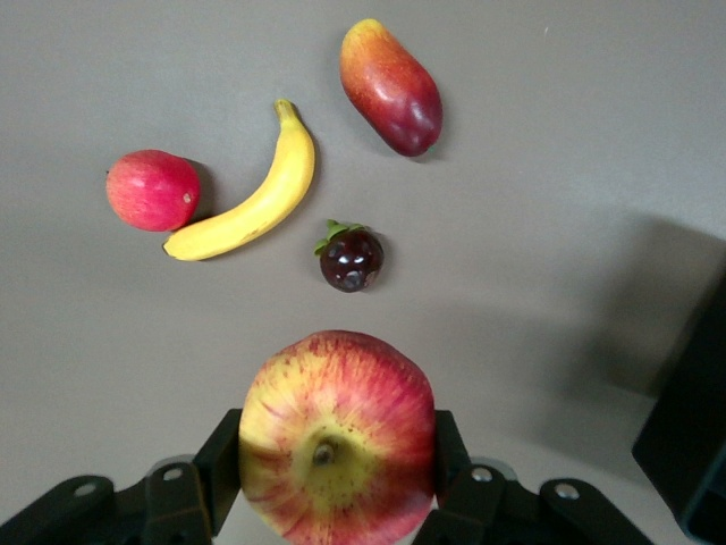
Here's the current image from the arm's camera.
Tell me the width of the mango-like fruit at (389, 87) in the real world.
Roughly 6.2 centimeters.
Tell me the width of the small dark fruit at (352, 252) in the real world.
Roughly 6.4 centimeters.
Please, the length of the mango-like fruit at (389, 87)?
Roughly 11.6 centimeters.
